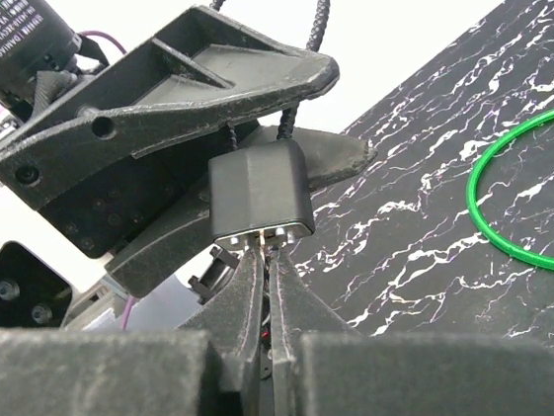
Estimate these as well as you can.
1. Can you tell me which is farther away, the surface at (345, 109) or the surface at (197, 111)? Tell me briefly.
The surface at (345, 109), it's more distant.
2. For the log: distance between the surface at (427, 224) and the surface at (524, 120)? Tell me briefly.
Somewhere around 0.211 m.
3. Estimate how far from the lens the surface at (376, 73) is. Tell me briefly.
Depth: 0.854 m.
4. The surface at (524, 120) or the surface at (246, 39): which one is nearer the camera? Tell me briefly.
The closer one is the surface at (246, 39).
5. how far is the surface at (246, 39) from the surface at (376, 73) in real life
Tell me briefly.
I get 0.759 m.
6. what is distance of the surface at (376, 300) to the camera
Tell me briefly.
Maybe 0.561 m.
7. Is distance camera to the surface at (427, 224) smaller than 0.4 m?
no
